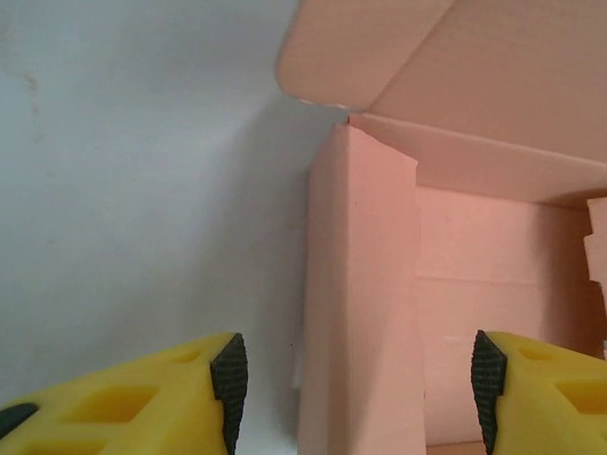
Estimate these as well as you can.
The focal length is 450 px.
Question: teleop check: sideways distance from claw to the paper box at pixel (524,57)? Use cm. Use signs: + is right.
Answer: 4.2

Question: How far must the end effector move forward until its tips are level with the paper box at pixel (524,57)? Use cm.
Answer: 4.9

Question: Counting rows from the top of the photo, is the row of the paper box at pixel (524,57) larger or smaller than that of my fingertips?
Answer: smaller

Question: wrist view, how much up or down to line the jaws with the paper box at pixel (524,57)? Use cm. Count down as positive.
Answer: -5.2

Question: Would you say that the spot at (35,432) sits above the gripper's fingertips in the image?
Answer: no

